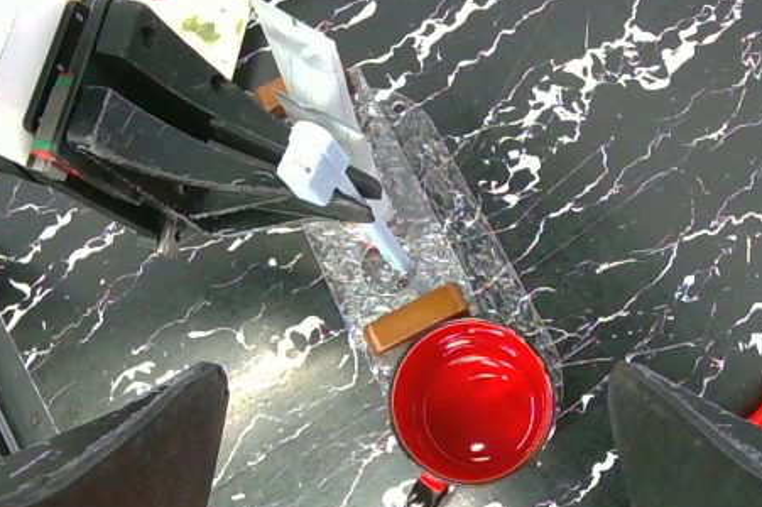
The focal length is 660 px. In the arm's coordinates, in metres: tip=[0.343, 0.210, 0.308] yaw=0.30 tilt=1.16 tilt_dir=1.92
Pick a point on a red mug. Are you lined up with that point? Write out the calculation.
Red mug: at (472, 389)
Spot straight below the gripper: (475, 448)
Offset right in the image ≈ 0.001 m
Offset up in the image ≈ 0.032 m
Image right, in the arm's axes = (cos(yaw), sin(yaw)) = (cos(0.30), sin(0.30)) = (0.955, 0.296)
Image up, in the arm's axes = (-sin(yaw), cos(yaw)) = (-0.296, 0.955)
Move = offset right × image right + offset up × image up = 0.001 × (0.955, 0.296) + 0.032 × (-0.296, 0.955) = (-0.009, 0.031) m
Target = tip + move = (0.343, 0.210) + (-0.009, 0.031) = (0.334, 0.241) m
Length of the move = √((-0.009)² + 0.031²) = 0.032 m
Lined up (within 0.02 m)? 0.032 ≥ 0.02, so no
